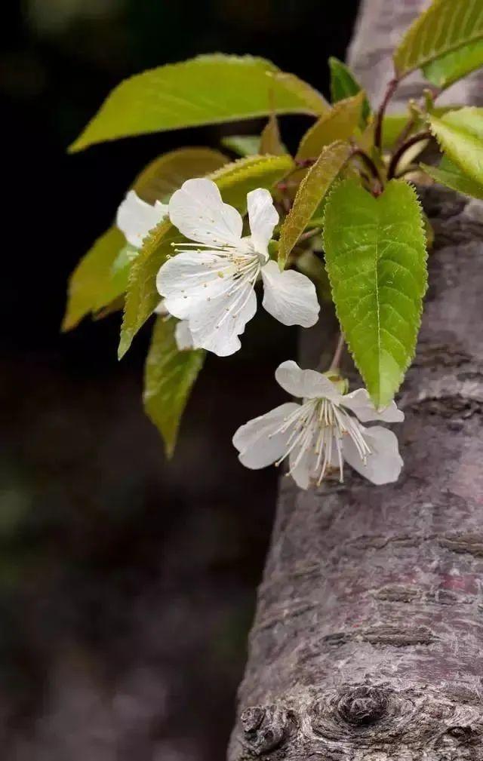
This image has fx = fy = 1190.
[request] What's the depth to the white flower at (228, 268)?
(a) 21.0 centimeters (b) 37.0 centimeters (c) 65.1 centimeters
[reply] (a) 21.0 centimeters
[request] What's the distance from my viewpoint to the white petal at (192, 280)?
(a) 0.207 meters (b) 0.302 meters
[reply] (a) 0.207 meters
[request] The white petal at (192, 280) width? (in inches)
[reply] 0.4 inches
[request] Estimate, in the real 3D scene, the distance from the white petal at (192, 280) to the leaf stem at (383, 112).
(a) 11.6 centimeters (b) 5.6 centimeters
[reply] (b) 5.6 centimeters
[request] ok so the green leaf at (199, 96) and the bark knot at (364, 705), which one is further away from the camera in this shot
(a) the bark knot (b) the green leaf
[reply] (b) the green leaf
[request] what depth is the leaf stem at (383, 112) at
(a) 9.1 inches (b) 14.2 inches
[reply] (a) 9.1 inches
